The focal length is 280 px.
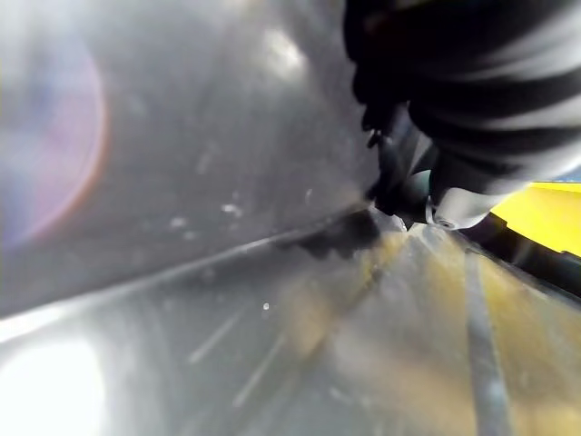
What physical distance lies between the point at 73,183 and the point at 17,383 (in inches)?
2.16

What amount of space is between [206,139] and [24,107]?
5.1 centimetres

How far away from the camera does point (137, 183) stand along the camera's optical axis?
96mm

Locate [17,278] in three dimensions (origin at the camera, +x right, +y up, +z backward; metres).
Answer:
(-0.078, -0.012, -0.079)

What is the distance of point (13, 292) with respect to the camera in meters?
0.08

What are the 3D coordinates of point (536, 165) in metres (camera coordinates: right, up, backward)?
(0.094, 0.027, -0.112)

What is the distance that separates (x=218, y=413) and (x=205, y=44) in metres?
0.12

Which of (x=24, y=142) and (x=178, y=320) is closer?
(x=24, y=142)

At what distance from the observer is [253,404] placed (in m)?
0.10

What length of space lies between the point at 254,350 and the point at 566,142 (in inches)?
5.36

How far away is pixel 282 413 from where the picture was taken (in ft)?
0.32

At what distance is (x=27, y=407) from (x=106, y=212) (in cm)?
5.6

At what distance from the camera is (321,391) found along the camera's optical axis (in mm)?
108

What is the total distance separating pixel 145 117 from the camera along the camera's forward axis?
0.299ft

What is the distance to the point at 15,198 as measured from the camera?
0.243ft

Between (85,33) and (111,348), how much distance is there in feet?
0.30

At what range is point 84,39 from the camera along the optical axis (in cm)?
7.6

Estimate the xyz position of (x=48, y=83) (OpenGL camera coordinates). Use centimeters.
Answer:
(-6.5, 4.0, -7.4)

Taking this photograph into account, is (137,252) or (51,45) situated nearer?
(51,45)

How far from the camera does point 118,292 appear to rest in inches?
4.02

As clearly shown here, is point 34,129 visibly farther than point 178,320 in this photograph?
No
